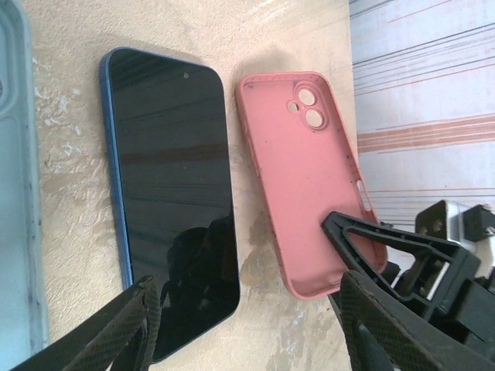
**For the shortest reach from an image edge to the phone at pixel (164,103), should the arm enter from the right or left edge?**
left

**If this photo were rotated a quarter turn clockwise, which part would the phone end up in, bottom or top?**
top

